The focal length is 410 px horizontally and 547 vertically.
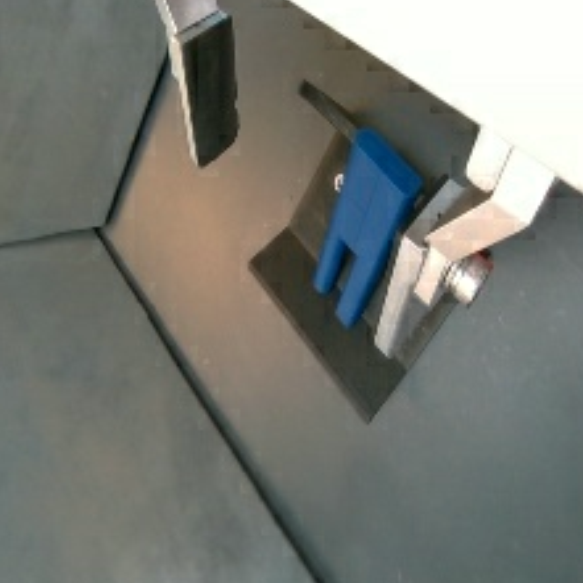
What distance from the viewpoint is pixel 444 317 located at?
0.269 meters

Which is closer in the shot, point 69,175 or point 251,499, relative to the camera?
point 251,499

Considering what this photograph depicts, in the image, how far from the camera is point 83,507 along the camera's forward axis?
0.334 m

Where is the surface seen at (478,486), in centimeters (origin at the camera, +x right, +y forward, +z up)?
(12.3, 27.3, -9.7)

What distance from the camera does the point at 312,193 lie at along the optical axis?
30.7 cm

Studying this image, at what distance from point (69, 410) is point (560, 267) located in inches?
15.25

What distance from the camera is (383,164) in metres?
0.214

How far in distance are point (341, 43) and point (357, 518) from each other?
26.5cm

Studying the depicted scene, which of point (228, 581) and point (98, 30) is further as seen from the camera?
point (98, 30)

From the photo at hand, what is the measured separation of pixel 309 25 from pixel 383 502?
0.271m

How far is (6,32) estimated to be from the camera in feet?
1.119

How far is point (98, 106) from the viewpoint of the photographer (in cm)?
37.4

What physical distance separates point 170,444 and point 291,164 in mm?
208

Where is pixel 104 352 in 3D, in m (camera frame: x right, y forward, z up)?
(-0.179, 0.384, -0.044)

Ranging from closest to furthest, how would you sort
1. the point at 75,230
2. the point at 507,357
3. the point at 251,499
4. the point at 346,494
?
the point at 507,357 → the point at 346,494 → the point at 251,499 → the point at 75,230

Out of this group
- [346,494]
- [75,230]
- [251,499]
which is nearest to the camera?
[346,494]

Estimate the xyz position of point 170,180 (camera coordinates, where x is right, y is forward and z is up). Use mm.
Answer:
(-114, 382, 78)

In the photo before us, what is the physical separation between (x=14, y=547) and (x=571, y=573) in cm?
40.2

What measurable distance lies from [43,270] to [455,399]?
0.395 meters

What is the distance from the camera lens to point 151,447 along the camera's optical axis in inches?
13.97

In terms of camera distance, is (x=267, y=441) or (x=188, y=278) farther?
(x=188, y=278)

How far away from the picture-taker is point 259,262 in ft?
0.992

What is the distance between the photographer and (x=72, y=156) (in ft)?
1.278
